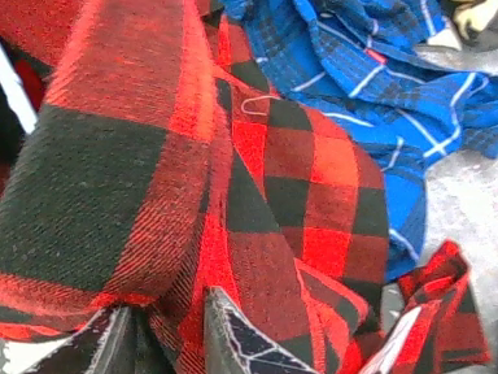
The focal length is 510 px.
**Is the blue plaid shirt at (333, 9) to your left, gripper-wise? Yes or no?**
No.

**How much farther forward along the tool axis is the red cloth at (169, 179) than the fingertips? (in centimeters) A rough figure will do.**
1 centimeter.

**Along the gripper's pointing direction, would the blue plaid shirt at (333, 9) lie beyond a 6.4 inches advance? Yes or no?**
Yes.

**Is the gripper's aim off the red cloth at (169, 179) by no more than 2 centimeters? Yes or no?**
No.

